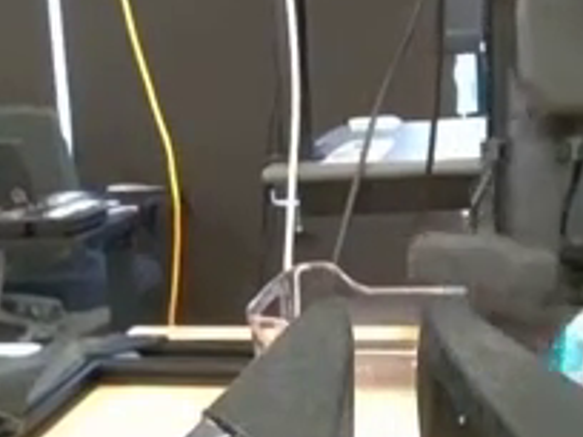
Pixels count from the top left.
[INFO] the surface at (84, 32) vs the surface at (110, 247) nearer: the surface at (110, 247)
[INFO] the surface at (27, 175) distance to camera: 7.6 feet
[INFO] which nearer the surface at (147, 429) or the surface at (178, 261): the surface at (147, 429)
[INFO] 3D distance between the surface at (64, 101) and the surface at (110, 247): 2.4 feet
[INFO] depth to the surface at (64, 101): 10.3 feet
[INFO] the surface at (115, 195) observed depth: 9.9 feet
